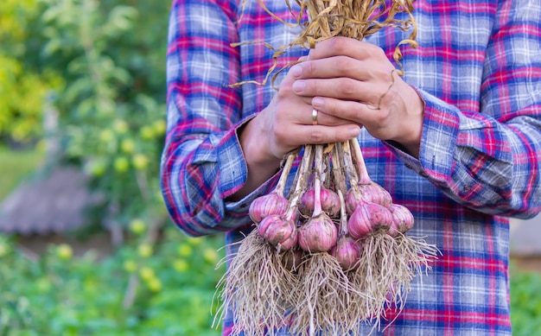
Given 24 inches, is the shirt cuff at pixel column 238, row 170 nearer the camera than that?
nope
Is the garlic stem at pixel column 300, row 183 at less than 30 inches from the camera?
nope
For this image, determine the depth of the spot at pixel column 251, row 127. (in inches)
45 inches
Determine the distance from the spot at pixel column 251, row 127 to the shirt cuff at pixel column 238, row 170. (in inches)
2 inches
